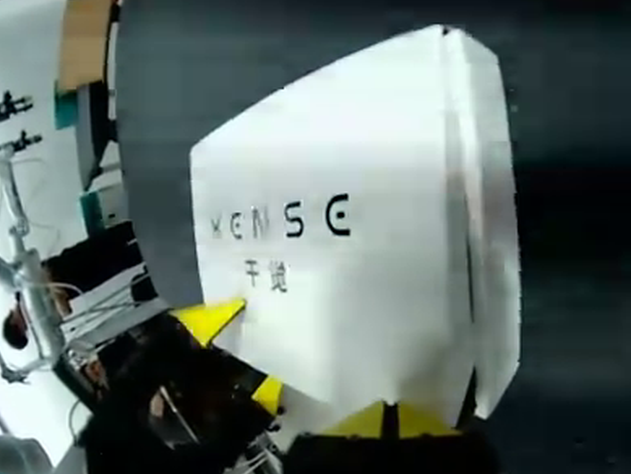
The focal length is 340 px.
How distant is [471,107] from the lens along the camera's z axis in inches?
3.41

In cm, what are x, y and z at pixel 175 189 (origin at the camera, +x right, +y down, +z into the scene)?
(-17.2, -6.0, 39.0)

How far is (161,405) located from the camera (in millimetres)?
1867

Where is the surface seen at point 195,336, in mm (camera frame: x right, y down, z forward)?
(-63, 48, 161)

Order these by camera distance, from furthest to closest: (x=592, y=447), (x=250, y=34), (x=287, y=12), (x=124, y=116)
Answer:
(x=124, y=116), (x=250, y=34), (x=287, y=12), (x=592, y=447)

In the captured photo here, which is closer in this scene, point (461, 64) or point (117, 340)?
point (461, 64)

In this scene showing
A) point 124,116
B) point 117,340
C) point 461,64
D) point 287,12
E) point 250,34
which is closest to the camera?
point 461,64

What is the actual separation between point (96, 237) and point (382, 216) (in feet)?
8.905

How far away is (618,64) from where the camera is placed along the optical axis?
73 millimetres

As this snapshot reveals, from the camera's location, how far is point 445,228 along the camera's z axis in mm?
92

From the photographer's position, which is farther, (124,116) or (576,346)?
(124,116)

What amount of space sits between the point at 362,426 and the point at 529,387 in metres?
0.105

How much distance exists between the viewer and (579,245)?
0.339 feet

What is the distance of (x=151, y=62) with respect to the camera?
383mm

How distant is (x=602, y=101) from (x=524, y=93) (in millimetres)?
32

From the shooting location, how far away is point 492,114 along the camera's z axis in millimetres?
97

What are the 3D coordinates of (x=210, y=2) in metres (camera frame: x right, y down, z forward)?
(-0.109, -0.216, 0.250)

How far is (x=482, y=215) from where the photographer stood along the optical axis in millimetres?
91

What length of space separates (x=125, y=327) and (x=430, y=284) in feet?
6.121

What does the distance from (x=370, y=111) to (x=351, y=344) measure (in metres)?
0.086

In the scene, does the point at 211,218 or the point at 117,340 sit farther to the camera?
the point at 117,340

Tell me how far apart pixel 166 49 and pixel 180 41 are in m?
0.050

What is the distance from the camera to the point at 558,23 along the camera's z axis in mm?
85
